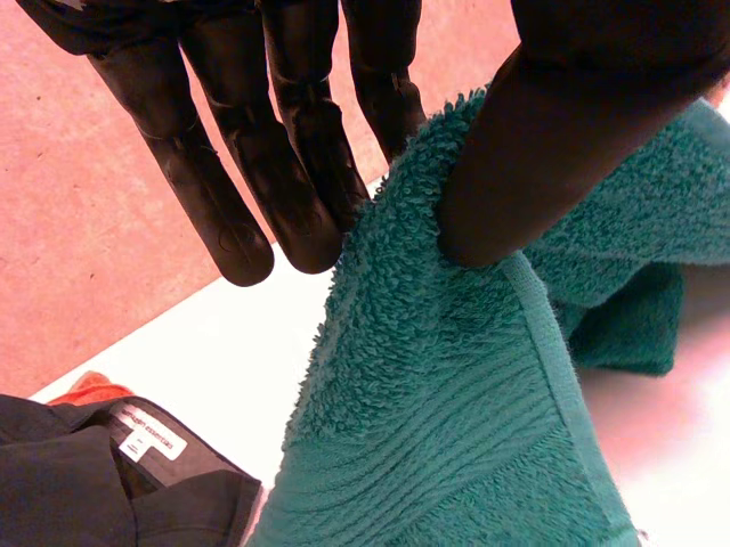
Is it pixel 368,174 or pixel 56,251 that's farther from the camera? pixel 368,174
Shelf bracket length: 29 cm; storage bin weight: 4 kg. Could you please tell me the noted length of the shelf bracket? 29 cm
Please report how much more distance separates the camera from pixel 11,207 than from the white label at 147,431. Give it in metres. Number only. 0.176
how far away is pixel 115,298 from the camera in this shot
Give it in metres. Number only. 0.633
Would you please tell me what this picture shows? A black robotic hand is holding a teal towel over a white surface, with a dark garment lying at the lower left and a pinkish floor beyond.
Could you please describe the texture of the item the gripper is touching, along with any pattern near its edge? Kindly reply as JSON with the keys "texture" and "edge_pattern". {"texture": "looped terry pile", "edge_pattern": "flat woven band with ribbed lines"}
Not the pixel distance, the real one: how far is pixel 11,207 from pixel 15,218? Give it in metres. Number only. 0.013
